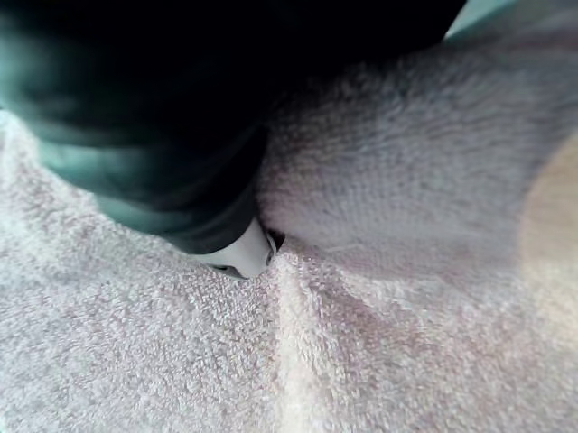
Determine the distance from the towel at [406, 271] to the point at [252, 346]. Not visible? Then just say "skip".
7.4 centimetres
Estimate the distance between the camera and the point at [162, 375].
10.7 centimetres
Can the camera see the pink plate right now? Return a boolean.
false
